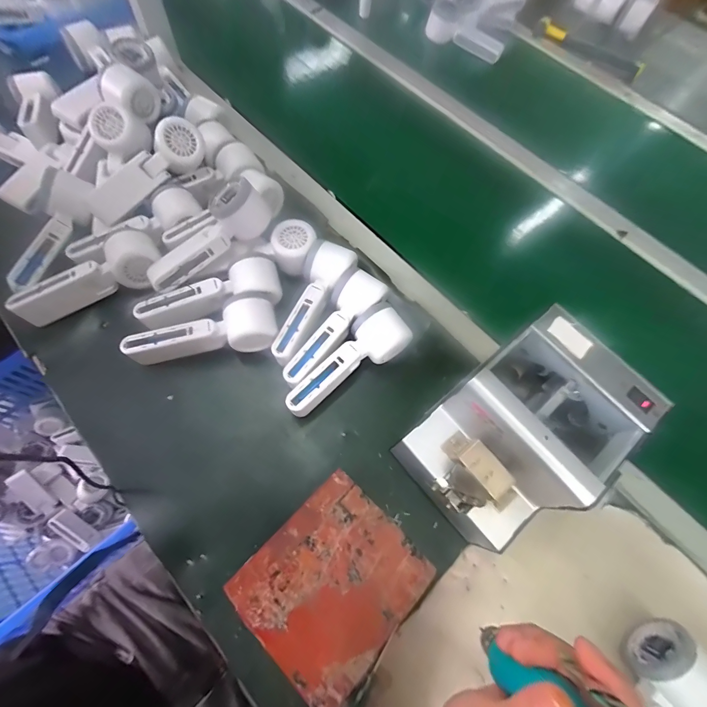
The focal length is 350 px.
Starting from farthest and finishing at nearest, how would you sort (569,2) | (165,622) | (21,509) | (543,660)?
(569,2) → (21,509) → (165,622) → (543,660)

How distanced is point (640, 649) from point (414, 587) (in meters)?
0.218

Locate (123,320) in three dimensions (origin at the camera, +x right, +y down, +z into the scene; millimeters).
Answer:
(-269, -38, 410)

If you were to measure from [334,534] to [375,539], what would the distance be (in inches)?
1.50

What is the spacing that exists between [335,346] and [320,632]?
26.6 centimetres

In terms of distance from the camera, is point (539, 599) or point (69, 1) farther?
point (69, 1)

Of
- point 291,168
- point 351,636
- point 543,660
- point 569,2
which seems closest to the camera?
point 543,660

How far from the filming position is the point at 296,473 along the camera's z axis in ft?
1.262

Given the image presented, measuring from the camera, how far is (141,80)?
45.6cm

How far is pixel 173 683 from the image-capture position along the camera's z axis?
36.8 centimetres

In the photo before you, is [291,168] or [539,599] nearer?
[539,599]

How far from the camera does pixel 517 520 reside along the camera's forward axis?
302 millimetres

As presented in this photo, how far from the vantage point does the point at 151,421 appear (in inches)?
15.23

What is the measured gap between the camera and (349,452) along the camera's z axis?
39.7cm

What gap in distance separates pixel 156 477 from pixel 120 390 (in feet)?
0.350

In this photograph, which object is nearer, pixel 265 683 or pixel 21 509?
pixel 265 683

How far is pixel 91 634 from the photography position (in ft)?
1.298

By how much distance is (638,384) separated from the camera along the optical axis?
285 millimetres

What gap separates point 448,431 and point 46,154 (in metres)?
0.587

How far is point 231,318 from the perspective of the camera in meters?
0.403

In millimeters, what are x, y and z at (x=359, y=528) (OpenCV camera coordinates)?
(6, 164, 328)

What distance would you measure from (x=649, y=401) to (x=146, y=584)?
1.914 feet

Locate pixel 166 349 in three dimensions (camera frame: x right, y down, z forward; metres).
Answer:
(-0.209, -0.005, 0.390)
